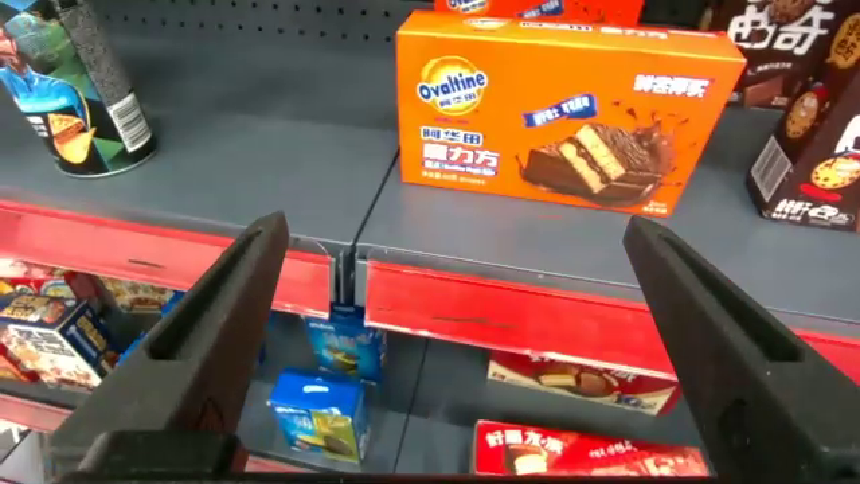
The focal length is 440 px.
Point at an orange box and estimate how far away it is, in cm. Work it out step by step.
Location: (565, 109)
Opposite edges: (397, 103), (712, 126)
Size in pixels = √((712 - 397)² + (126 - 103)²) = 316 px
Real size ≈ 17.3 cm
Distance from the camera = focal length · real size / size in pixels = 440 · 17.3 / 316 = 24.1 cm
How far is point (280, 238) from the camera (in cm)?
11.6
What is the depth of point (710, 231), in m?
0.263
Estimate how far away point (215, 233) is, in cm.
27.6
